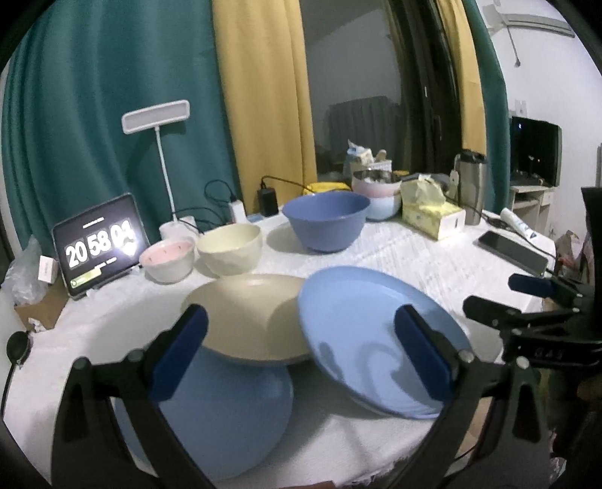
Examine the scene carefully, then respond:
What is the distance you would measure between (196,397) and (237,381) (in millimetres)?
48

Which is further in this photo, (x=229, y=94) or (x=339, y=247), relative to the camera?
(x=229, y=94)

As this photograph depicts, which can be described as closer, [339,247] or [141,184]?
[339,247]

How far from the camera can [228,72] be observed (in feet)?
1.379

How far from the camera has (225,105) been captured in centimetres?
47.7

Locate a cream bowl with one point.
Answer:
[230,248]

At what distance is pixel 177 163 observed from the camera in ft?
1.551

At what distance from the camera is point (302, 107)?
51.9 cm

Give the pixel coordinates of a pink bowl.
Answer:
[167,260]

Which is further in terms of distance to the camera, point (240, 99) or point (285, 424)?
point (240, 99)

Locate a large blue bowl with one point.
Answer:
(326,220)

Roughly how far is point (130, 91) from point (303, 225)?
534mm

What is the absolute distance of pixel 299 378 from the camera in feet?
0.673

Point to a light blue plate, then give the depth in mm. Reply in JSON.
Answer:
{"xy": [376, 339], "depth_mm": 192}

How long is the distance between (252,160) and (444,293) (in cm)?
50.4

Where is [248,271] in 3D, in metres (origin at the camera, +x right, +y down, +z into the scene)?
(-0.088, 0.048, 0.388)

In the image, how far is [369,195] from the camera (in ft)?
1.557

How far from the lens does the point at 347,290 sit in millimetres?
243

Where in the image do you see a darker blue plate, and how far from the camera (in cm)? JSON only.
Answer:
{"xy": [226, 414], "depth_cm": 16.5}

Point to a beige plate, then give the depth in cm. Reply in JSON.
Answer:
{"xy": [248, 320], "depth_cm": 27.1}

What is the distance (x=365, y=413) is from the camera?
0.159 m

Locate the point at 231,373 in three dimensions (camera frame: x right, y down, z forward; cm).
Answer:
(-7.3, 13.9, 21.1)

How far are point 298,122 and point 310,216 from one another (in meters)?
0.260
